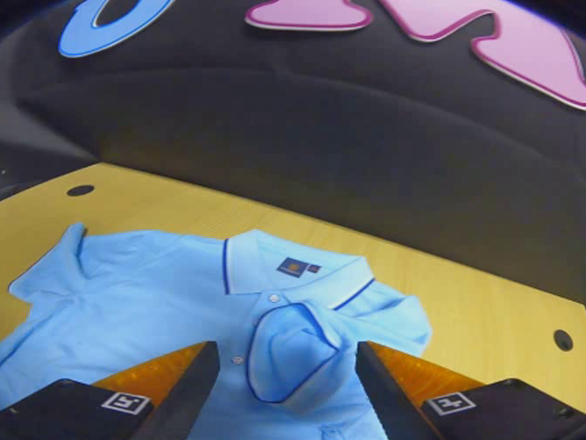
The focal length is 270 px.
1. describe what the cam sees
A rumpled light blue collared shirt lies on a yellowish wood-look surface between two black and orange gripper fingers, with a large black object with pink and blue shapes on it behind.
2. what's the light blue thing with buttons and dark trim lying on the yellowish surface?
It's a collared, polo-style shirt.
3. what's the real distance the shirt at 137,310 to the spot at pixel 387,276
0.31 m
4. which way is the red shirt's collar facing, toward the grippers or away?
The shirt is light blue, not red, and its collar is on the side away from the grippers.
